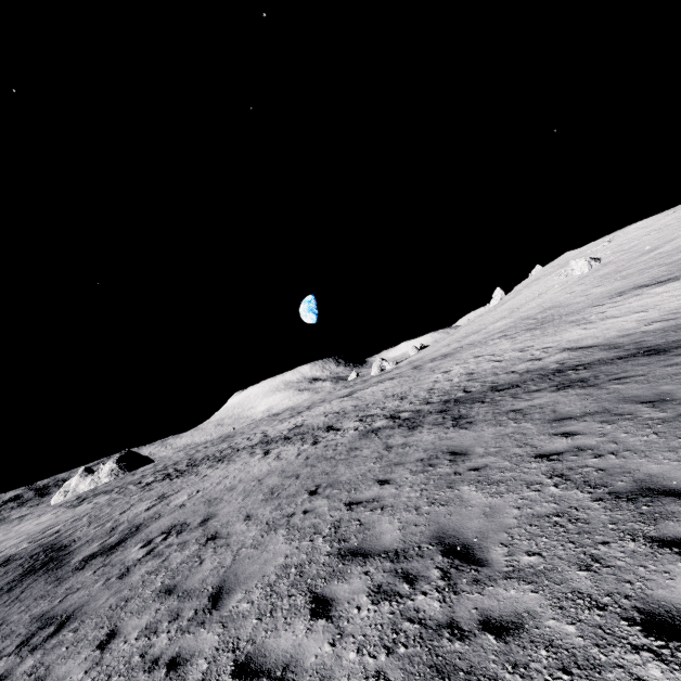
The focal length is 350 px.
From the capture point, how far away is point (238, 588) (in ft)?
19.2

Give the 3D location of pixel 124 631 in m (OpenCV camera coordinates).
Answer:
(-3.65, 4.94, 5.83)

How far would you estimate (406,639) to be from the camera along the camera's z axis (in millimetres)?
3500

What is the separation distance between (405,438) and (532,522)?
24.7 feet

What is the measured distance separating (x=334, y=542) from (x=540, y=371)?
12606 mm

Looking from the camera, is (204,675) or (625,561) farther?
(204,675)

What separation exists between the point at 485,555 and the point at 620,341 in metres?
14.8

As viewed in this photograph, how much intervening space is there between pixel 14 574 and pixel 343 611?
17.3 m

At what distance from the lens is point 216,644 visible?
4554mm

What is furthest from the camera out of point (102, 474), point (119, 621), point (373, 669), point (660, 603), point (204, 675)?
point (102, 474)

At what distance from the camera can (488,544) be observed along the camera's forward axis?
452cm

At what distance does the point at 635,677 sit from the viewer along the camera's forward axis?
2431mm

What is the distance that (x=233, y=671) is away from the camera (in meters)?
3.94

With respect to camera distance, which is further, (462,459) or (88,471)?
(88,471)

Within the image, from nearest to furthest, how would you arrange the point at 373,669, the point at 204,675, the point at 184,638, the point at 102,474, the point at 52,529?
the point at 373,669 → the point at 204,675 → the point at 184,638 → the point at 52,529 → the point at 102,474

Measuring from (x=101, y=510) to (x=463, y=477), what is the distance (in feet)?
92.3

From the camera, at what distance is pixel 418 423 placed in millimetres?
13852

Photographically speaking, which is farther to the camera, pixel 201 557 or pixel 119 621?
pixel 201 557

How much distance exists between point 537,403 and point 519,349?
47.1ft

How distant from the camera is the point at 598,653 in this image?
106 inches

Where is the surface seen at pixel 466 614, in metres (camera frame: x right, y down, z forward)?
(1.29, 2.81, 3.53)

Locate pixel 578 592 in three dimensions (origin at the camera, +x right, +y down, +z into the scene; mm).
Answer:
(2273, 2416, 3294)

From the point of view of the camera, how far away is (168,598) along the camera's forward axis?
21.3ft
